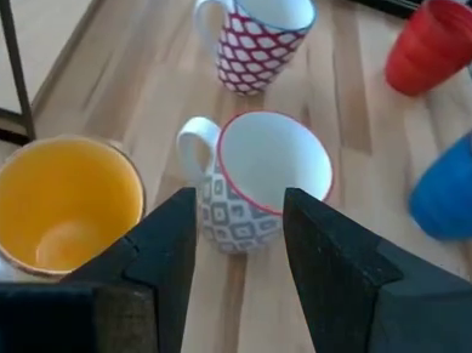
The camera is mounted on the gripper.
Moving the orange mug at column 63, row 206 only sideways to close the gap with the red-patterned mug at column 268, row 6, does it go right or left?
right
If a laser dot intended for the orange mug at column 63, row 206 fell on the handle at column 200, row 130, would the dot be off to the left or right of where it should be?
right
